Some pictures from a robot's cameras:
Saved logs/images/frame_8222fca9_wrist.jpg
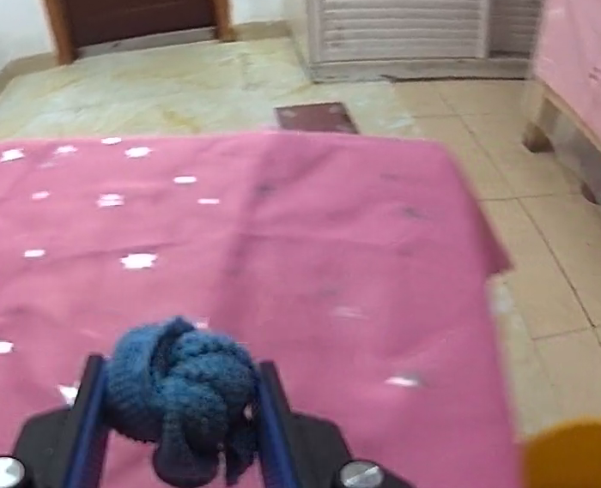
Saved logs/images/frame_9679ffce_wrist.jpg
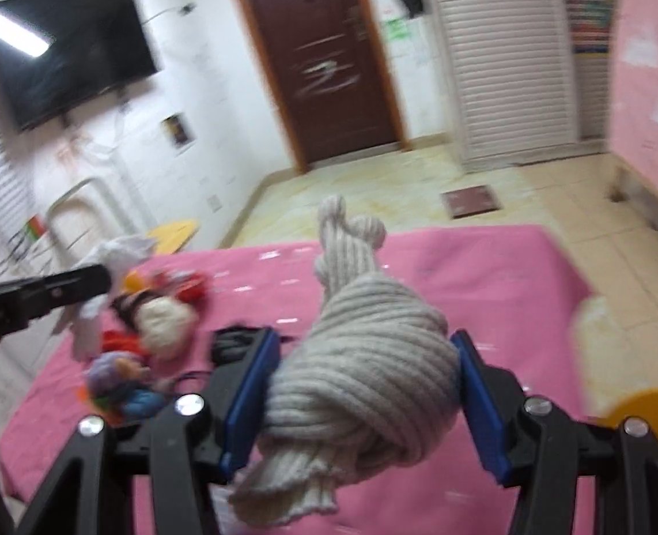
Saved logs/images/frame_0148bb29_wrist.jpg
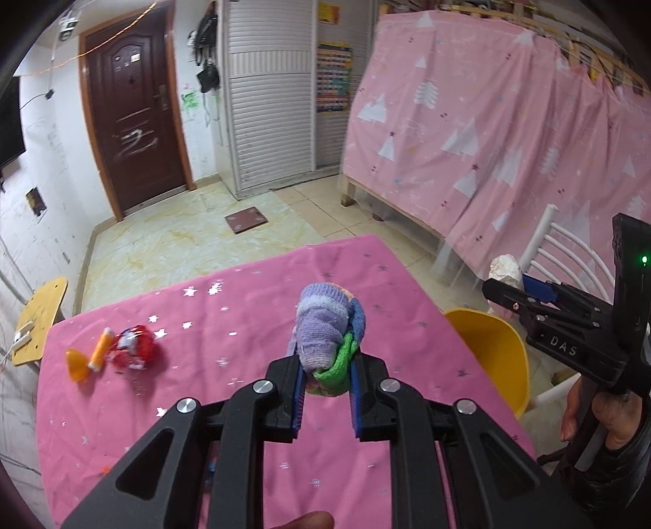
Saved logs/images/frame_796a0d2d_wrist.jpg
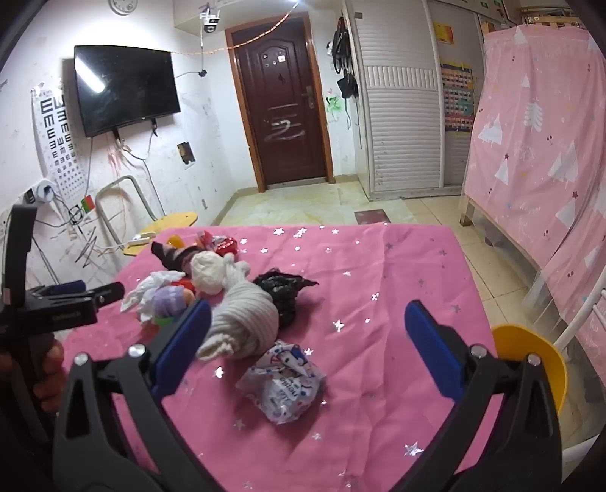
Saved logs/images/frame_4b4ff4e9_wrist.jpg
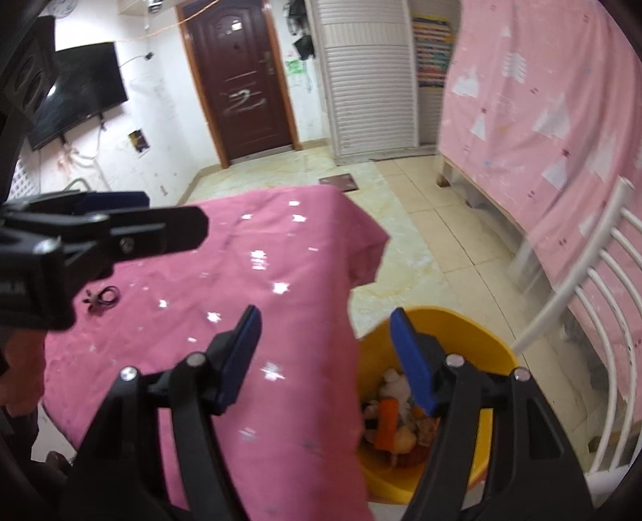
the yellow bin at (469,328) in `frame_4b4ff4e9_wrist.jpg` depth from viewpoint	25.9 centimeters
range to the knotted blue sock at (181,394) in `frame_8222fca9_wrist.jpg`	9.9 centimeters
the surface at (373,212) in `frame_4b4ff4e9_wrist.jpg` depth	148.4 centimeters
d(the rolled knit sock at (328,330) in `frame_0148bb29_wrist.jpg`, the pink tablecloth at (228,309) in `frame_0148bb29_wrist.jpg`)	20.7 centimeters
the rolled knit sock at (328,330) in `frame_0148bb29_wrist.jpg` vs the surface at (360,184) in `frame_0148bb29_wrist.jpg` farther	the surface at (360,184) in `frame_0148bb29_wrist.jpg`
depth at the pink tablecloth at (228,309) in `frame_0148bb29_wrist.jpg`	26.7 centimeters
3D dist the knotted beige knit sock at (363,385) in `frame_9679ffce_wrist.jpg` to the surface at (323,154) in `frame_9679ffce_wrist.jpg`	271.8 centimeters
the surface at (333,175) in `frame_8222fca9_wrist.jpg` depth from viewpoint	28.1 centimeters
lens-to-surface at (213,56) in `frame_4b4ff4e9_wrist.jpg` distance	164.4 centimeters
